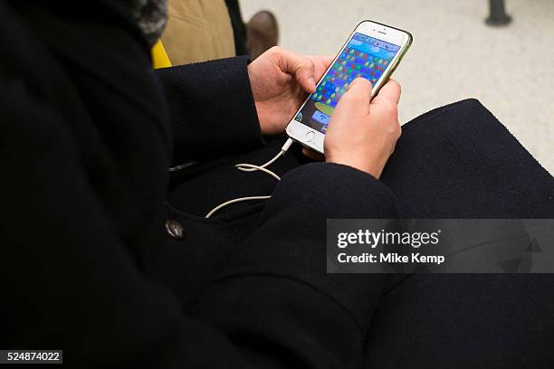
The real width of the white smartphone at pixel (346,67) is roughly 5.4 centimeters.
Physically, the white smartphone at pixel (346,67) is about 15.2 centimeters in length.
From where the picture was taken, the brown shoe at pixel (261,33) is about 135.3 centimeters away.
